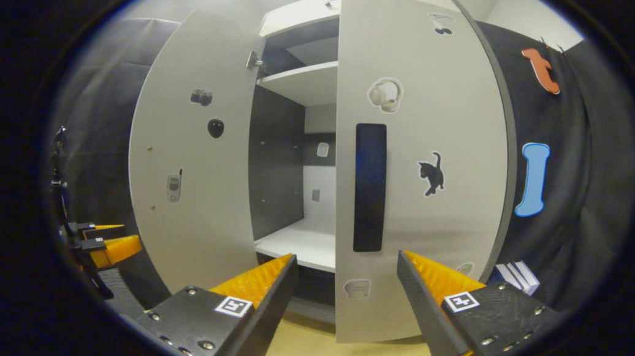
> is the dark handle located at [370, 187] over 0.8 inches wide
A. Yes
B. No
A
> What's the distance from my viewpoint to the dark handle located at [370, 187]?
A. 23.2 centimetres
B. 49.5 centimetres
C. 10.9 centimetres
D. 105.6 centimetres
A
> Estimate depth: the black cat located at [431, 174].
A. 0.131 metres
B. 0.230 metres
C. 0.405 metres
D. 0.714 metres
B
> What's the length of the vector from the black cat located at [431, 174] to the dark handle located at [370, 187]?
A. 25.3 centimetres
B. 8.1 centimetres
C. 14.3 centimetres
B
